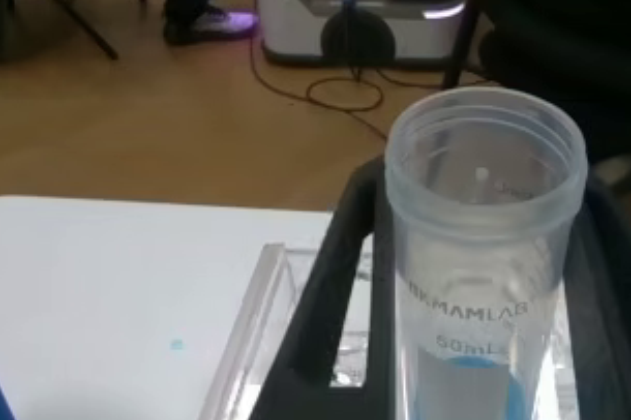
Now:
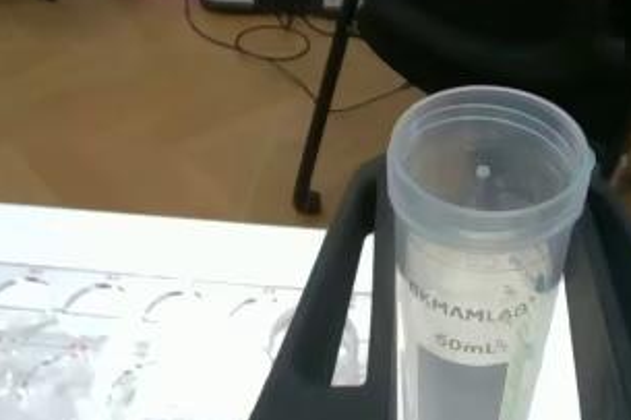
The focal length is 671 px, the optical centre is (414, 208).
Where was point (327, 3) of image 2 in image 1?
[399, 54]
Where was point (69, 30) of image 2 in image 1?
[132, 86]
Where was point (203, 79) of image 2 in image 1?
[276, 131]
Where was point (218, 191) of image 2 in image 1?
hidden
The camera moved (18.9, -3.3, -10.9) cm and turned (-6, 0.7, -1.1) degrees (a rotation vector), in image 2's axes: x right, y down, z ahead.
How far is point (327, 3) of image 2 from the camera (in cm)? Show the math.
Same point in image 1: (399, 54)
Lens distortion: small
Corrected for the turn = (399, 54) rotated by (6, -0.7, 1.1) degrees = (394, -22)
Shift in x = 394 - 327 = 67 px
Pixels from centre = 394 - 414 = -20 px
Depth = (focal length * move right - pixels from centre * move ahead) / shift = (671 * 18.9 - (-20) * (-10.9)) / 67 = (12681.9 - 218) / 67 = 12463.9 / 67 = 186.0 cm
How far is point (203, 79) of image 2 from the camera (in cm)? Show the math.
Same point in image 1: (276, 131)
Lens distortion: small
Corrected for the turn = (276, 131) rotated by (6, -0.7, 1.1) degrees = (267, 56)
Shift in x = 267 - 203 = 64 px
Pixels from centre = 267 - 414 = -147 px
Depth = (focal length * move right - pixels from centre * move ahead) / shift = (671 * 18.9 - (-147) * (-10.9)) / 64 = (12681.9 - 1602.3) / 64 = 11079.6 / 64 = 173.1 cm
